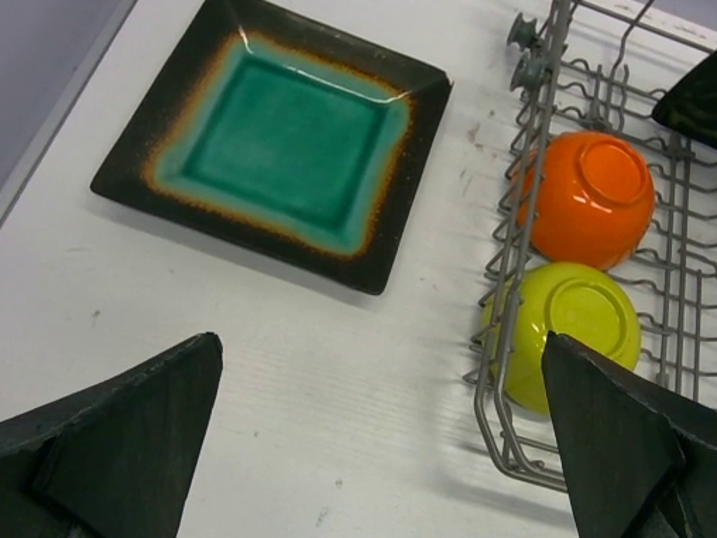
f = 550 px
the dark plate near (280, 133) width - 210 mm
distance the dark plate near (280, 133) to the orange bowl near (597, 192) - 239 mm
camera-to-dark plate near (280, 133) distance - 419 mm
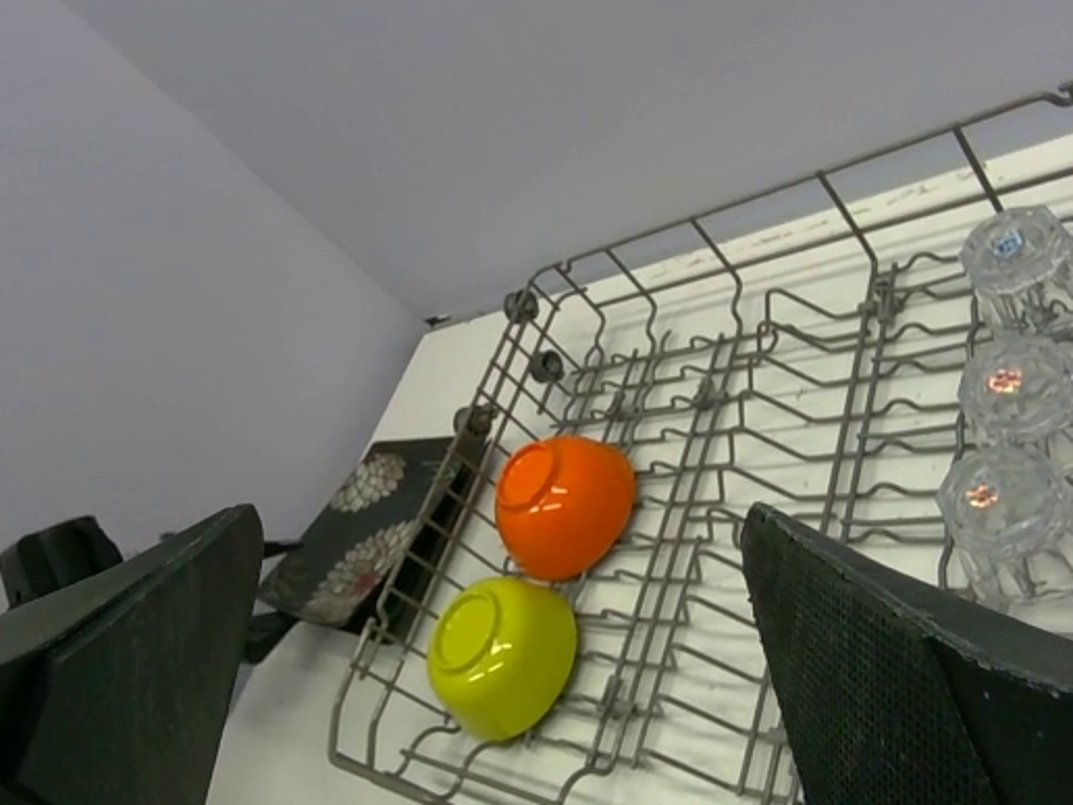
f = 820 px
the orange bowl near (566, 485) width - 98 mm
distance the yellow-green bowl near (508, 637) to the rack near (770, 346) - 280 mm
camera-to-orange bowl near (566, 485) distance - 573 mm
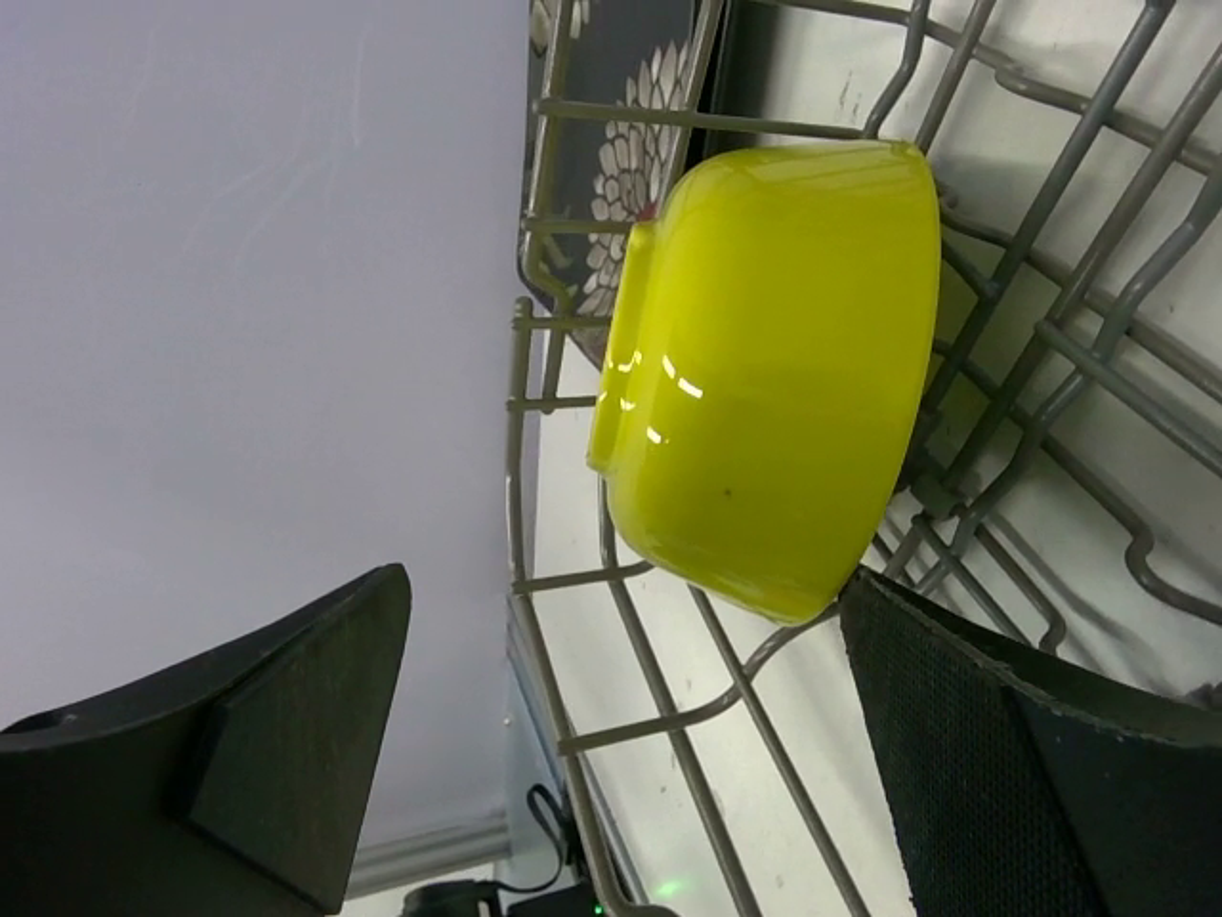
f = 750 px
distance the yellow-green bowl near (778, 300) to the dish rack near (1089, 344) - 70 mm
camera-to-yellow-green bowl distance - 129 mm
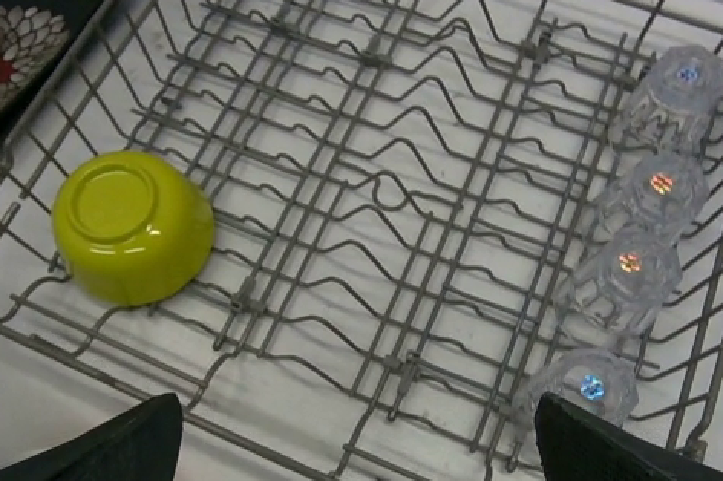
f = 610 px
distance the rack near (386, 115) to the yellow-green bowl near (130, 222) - 216 mm
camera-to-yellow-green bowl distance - 389 mm
